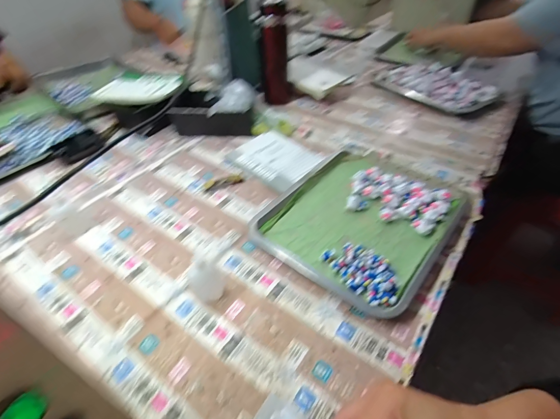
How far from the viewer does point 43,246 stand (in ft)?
1.684

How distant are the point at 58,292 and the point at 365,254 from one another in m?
0.440

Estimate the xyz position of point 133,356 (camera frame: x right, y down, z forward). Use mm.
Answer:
(-175, 175, 383)

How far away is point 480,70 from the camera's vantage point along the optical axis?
0.864 m

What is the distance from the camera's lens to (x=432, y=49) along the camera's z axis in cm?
96.3

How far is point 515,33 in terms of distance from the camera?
647mm

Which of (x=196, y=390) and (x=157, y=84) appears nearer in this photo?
(x=196, y=390)

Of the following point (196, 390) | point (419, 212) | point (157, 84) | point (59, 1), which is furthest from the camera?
point (59, 1)

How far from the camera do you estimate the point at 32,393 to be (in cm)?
22.2

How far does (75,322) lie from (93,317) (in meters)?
0.023

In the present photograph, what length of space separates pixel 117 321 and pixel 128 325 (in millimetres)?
18

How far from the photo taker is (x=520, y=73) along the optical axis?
0.772m

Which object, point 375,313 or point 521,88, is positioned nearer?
point 375,313

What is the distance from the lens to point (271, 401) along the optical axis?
1.115 ft

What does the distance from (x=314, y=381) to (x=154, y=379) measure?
183mm

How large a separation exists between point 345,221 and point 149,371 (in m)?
0.350

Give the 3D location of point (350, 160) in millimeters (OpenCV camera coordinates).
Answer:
(139, -97, 634)

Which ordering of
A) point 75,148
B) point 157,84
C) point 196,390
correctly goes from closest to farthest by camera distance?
1. point 196,390
2. point 75,148
3. point 157,84

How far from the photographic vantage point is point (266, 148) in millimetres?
672

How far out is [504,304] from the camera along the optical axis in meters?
1.073

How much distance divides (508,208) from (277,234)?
1.018 m

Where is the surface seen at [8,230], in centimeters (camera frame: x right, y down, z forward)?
(-45.6, 3.5, 53.8)

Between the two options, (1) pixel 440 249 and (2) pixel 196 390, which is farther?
(1) pixel 440 249
